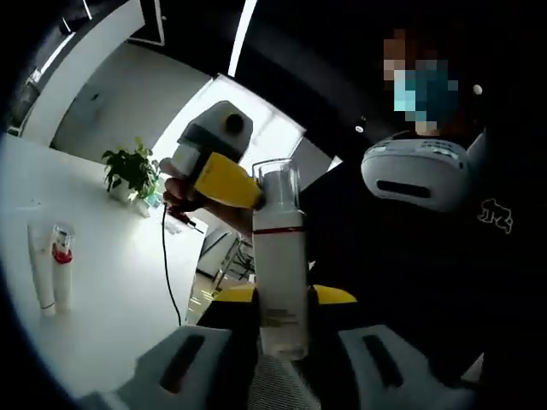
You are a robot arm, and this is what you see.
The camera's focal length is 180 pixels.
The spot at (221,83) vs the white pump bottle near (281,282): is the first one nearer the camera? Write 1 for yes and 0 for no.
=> 0
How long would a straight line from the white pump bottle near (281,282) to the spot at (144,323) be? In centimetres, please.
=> approx 38 centimetres
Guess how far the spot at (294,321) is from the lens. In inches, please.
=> The camera is 4 inches from the spot at (294,321).
